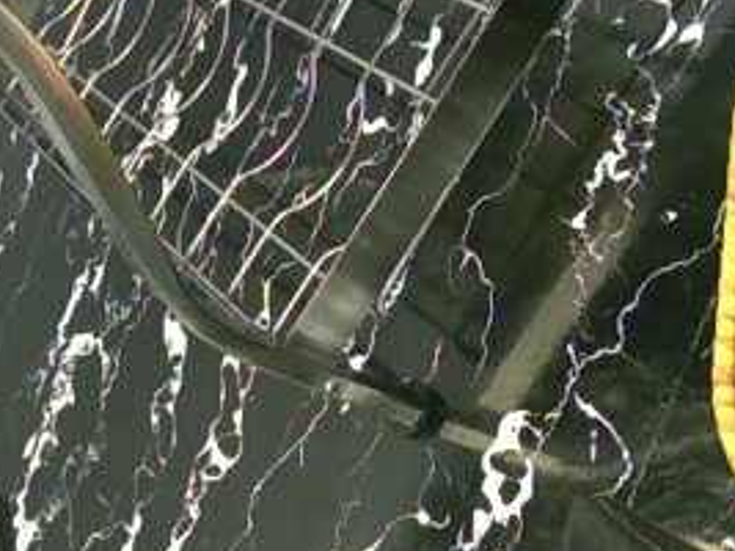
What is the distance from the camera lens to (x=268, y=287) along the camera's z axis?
0.53 meters

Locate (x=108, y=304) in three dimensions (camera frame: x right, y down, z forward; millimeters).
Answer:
(-148, 17, 608)

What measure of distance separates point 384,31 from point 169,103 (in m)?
0.16

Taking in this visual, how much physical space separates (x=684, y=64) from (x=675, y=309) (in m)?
0.10

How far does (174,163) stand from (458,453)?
0.868ft

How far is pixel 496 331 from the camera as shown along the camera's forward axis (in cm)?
44.1

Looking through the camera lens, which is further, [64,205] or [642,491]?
[64,205]

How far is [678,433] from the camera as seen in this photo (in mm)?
380

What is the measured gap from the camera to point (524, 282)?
440mm

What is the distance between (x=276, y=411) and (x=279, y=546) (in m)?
0.06

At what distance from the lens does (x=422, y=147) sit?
1.288 ft

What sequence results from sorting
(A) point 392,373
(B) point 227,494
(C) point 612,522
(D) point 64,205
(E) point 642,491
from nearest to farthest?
(C) point 612,522 < (E) point 642,491 < (A) point 392,373 < (B) point 227,494 < (D) point 64,205

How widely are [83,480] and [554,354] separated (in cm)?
28.6

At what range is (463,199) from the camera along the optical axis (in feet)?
1.55

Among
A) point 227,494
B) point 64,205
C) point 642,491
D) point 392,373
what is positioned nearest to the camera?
point 642,491

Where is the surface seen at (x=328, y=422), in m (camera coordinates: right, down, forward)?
(-0.018, 0.067, 0.481)

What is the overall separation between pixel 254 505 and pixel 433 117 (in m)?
0.20

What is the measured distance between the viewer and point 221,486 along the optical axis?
0.51m

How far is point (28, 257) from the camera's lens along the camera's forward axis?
677 millimetres

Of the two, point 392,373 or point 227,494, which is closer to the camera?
point 392,373

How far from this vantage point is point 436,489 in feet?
1.42

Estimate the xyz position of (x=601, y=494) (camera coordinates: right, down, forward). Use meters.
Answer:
(0.084, 0.079, 0.389)
